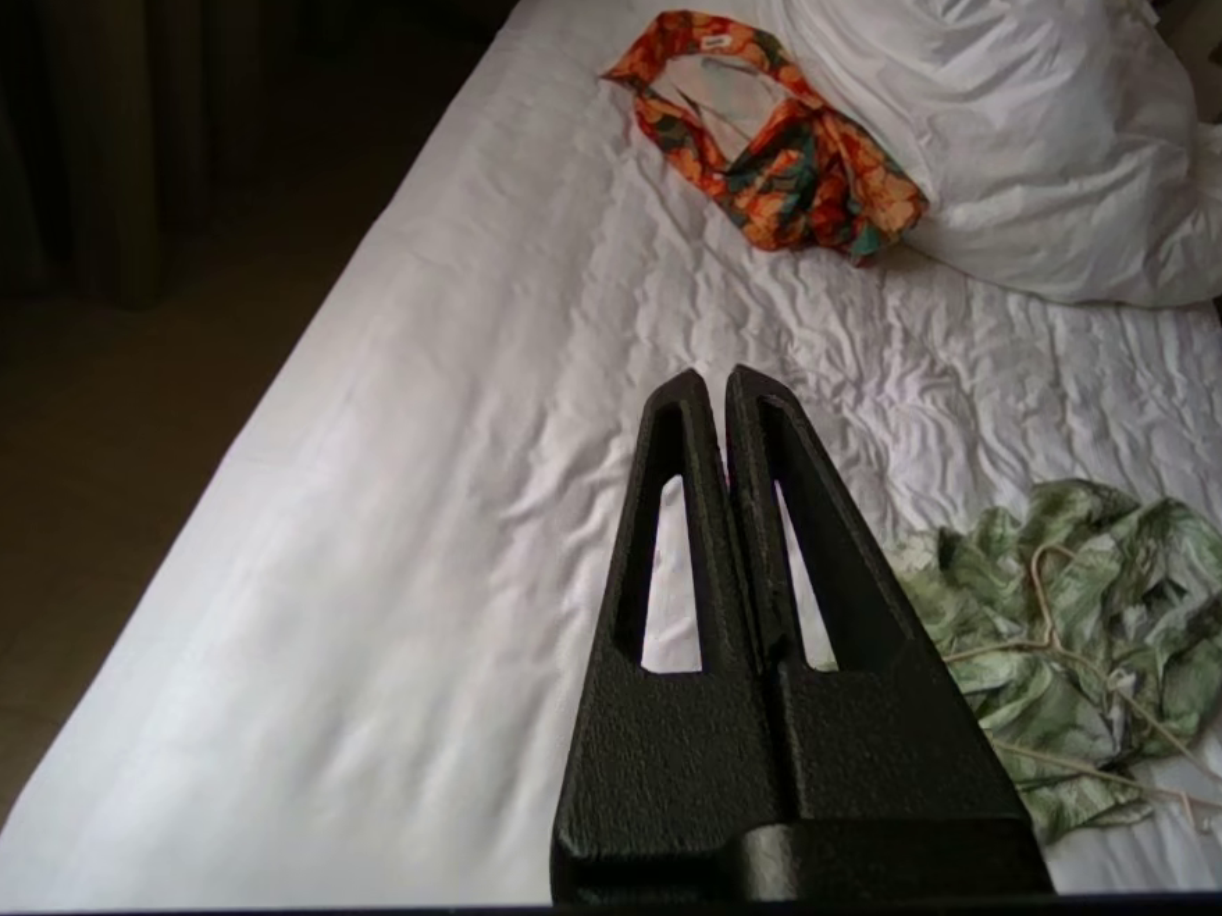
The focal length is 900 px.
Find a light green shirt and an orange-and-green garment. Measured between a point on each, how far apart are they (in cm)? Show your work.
Light green shirt: at (1153, 581), depth: about 92.2 cm
Orange-and-green garment: at (781, 138), depth: about 110.2 cm
Difference in the image plane: about 63.0 cm
Depth difference = 110.2 - 92.2 = 18.0 cm
Total distance = sqrt(difference in the image plane^2 + depth difference^2) = sqrt(63.0^2 + 18.0^2) = 65.5 cm
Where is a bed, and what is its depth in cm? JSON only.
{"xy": [471, 483], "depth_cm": 78.3}
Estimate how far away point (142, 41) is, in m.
1.076
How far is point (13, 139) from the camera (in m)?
1.053
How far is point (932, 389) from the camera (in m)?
1.065
